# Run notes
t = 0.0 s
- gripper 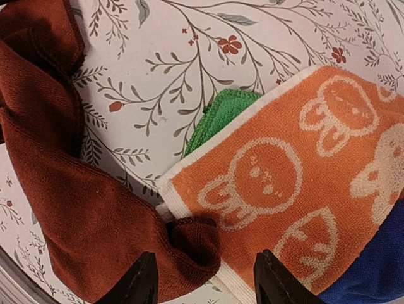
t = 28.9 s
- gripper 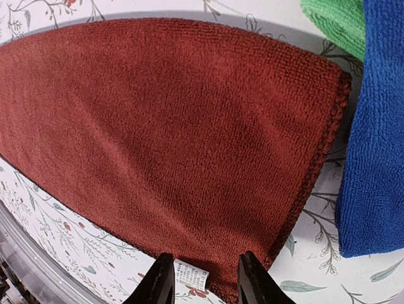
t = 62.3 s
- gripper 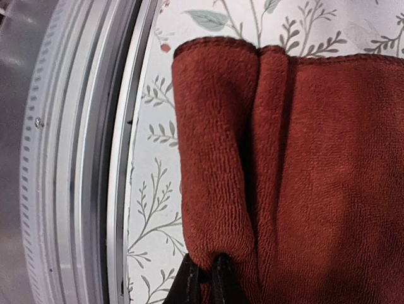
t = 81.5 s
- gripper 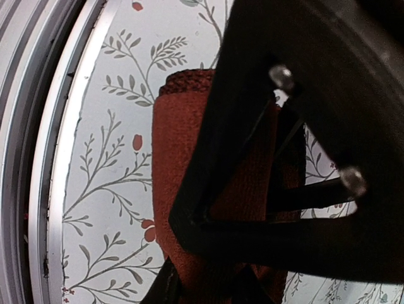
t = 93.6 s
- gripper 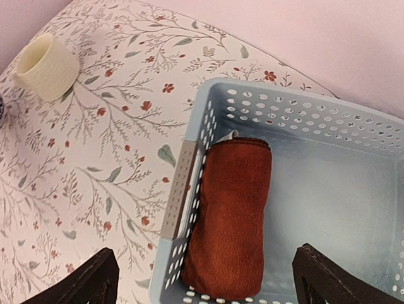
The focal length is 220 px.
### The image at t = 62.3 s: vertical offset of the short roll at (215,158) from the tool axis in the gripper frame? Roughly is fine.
50 millimetres up

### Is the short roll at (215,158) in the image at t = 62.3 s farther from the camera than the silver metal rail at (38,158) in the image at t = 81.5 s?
nope

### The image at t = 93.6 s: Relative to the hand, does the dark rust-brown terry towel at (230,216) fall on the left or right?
right

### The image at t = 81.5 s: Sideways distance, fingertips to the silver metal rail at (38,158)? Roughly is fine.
112 millimetres left

